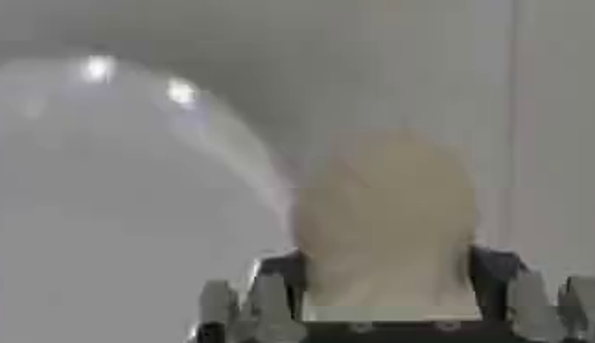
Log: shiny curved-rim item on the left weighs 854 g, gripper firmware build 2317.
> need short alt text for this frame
Gripper holding a rounded beige item beside a shiny, curved-edged white object
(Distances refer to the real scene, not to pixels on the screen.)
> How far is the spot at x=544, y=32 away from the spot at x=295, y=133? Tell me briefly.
Approximately 23.2 cm.
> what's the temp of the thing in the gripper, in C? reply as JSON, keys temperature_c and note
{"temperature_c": null, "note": "can't tell temperature from a photo"}
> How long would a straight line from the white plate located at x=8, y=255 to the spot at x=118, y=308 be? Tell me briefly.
Roughly 7.4 cm.
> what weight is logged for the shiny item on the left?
854 g
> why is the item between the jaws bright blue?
It isn't blue, it's beige.
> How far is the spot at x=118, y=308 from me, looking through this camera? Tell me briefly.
Estimated at 41.1 cm.
